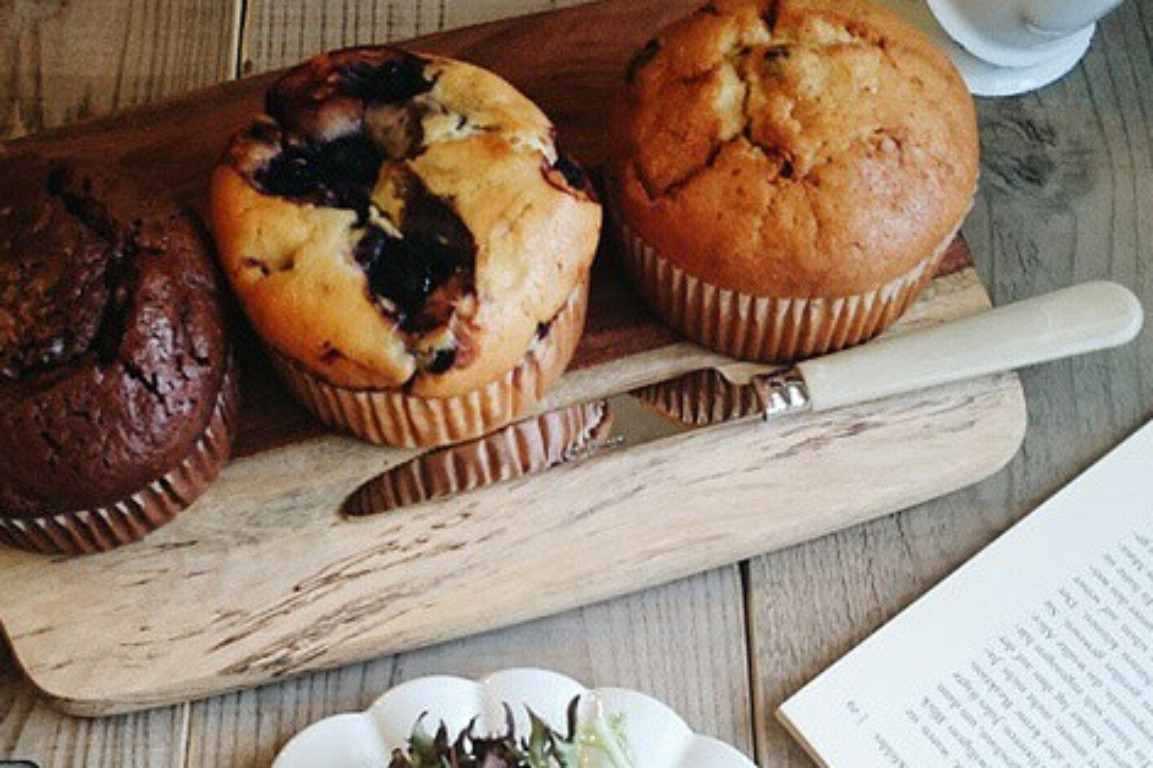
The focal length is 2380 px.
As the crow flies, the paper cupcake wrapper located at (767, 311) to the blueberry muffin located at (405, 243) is 91 mm.
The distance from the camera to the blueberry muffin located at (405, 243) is 561 mm.
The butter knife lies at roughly 589 mm from the camera.
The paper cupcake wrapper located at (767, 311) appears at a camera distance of 583 mm.
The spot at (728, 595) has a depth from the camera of 598 mm.
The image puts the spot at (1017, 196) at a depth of 644 mm.
